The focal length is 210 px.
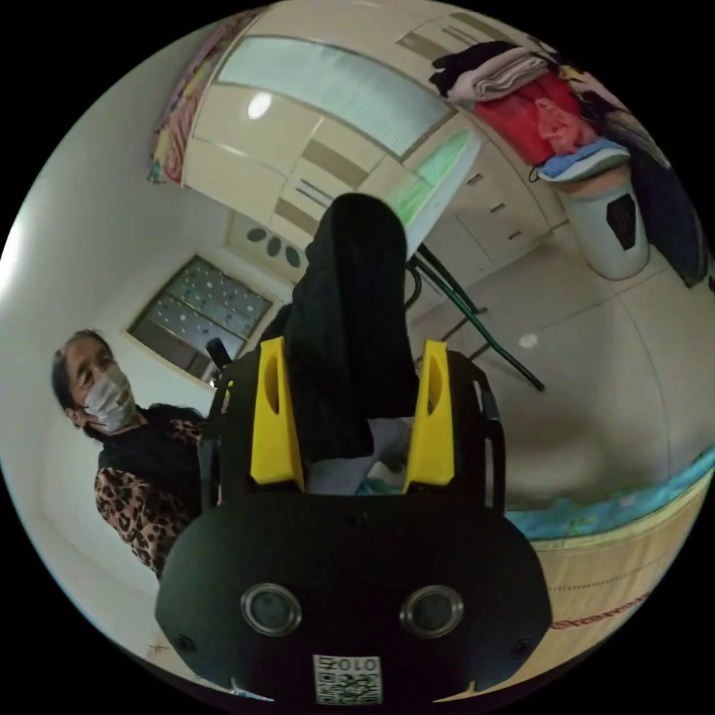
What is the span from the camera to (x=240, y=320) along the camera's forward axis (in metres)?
2.73

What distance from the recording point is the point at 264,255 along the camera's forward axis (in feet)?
8.68

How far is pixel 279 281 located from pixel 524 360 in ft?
10.93

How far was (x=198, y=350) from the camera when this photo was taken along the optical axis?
2315mm

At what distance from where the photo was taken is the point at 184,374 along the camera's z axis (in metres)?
2.08

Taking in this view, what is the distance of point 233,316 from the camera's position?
2680 mm

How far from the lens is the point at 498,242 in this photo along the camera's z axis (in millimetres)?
1037

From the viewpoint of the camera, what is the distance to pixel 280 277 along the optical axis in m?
3.01

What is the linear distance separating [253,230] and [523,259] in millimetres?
3046

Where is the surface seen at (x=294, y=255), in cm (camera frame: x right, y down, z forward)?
(-86.8, -150.8, 256.3)

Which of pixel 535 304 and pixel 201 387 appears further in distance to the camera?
pixel 201 387

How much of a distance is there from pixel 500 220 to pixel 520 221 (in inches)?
5.36

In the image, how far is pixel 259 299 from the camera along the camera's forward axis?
296.3 centimetres

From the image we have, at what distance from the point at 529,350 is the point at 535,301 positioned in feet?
1.05

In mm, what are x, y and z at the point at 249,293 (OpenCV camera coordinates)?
(-1686, -1129, 2890)

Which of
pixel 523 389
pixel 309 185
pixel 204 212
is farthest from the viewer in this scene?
pixel 204 212

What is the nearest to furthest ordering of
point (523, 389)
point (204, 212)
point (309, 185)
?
1. point (523, 389)
2. point (309, 185)
3. point (204, 212)

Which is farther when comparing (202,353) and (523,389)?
(202,353)

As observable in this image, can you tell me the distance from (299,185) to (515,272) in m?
1.59

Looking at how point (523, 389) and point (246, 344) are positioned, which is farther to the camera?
point (246, 344)

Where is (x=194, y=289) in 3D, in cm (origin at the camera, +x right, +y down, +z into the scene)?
(-240.4, -111.9, 239.3)

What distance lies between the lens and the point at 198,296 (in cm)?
242.1

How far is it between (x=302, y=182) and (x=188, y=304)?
242.1 centimetres
